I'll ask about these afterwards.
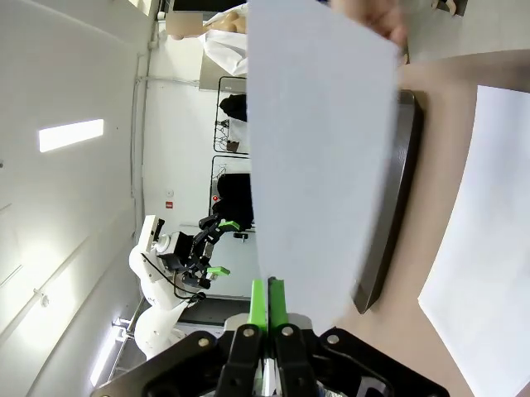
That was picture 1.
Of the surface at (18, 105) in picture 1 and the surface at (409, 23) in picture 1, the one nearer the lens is the surface at (18, 105) in picture 1.
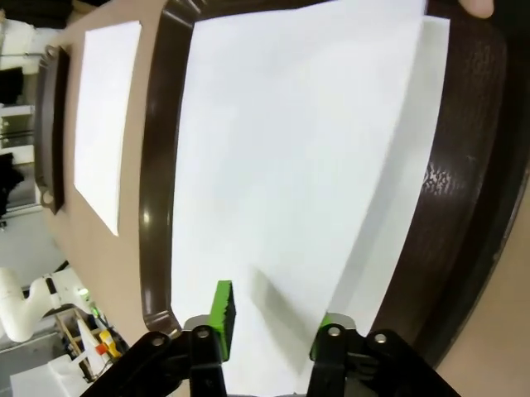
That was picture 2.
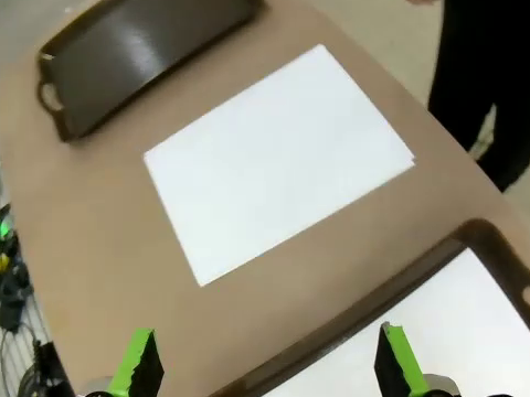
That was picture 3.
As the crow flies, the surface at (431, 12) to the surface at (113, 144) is 5 feet.
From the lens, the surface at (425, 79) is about 5 feet away.
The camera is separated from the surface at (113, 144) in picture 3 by 2 feet.
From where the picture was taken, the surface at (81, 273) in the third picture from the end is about 9 feet away.
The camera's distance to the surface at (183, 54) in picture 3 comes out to 2 feet.
